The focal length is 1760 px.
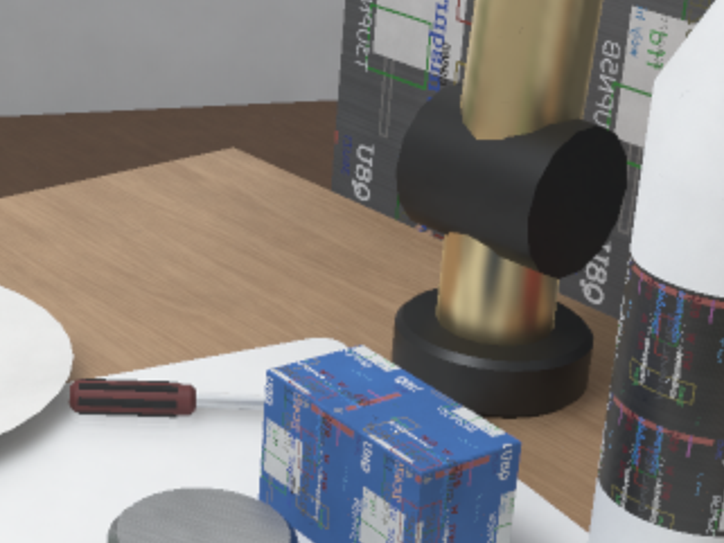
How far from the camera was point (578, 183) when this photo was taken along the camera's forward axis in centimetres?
94.4

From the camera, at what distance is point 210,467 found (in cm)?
90.0

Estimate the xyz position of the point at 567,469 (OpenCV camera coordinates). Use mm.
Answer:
(106, 103, 931)

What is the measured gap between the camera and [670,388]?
78.2 cm

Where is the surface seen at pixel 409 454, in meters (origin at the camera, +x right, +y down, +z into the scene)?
(0.021, 0.080, 0.778)

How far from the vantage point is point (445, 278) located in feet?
3.25

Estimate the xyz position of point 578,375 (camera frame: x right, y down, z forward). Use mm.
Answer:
(119, 57, 989)

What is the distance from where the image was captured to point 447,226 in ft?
3.19

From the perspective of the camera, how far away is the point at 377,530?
79.7 cm

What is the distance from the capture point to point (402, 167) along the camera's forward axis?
38.39 inches

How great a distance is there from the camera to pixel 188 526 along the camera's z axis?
2.557ft

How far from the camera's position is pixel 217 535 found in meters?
0.78
